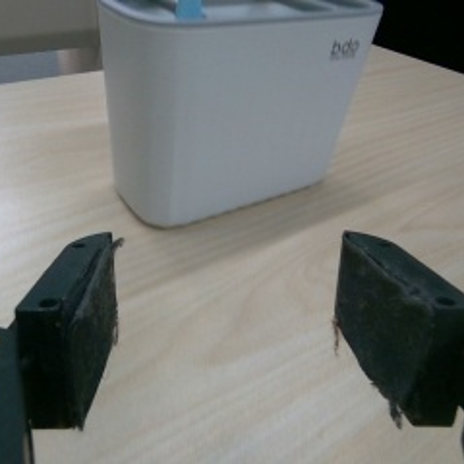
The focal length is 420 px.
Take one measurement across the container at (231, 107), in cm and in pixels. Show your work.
Physical span ≈ 13.9 cm
Edge pixels: (109, 114), (345, 114)
Span in the image = 345 - 109 = 236 px
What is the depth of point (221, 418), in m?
0.159
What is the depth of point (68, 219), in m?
0.245
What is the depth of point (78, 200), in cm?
26.2
